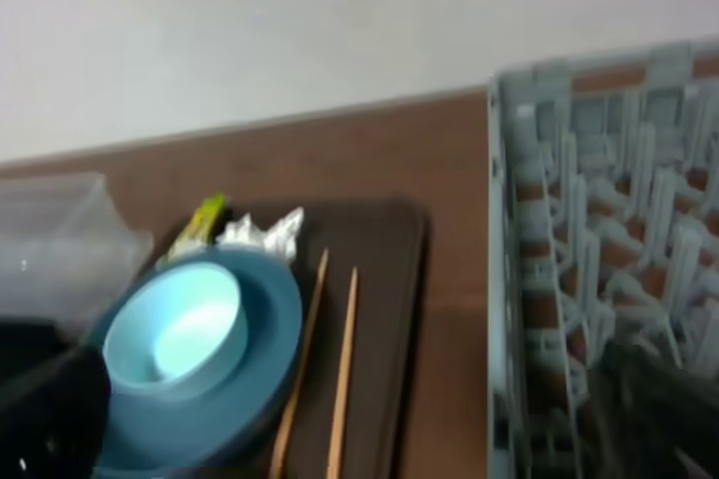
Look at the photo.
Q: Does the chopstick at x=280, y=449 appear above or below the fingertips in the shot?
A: The chopstick at x=280, y=449 appears below the fingertips in the shot.
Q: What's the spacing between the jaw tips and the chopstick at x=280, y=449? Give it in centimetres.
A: 28.8 centimetres, roughly.
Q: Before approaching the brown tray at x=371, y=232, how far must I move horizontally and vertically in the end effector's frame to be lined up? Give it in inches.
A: In the gripper frame, pointing the fingers straight at the brown tray at x=371, y=232 calls for a shift of 1.0 inches right and 6.1 inches down.
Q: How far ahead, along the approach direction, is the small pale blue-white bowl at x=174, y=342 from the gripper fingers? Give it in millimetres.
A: 274 millimetres along the approach axis.
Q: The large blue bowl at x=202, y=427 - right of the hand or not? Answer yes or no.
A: No
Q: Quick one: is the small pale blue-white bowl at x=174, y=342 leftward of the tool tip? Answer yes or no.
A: Yes
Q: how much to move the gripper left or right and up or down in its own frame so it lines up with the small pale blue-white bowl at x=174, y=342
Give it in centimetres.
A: Move the gripper 15.0 centimetres left and 22.3 centimetres down.
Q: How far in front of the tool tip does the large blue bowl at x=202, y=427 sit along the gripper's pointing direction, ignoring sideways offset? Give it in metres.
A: Close to 0.195 metres.
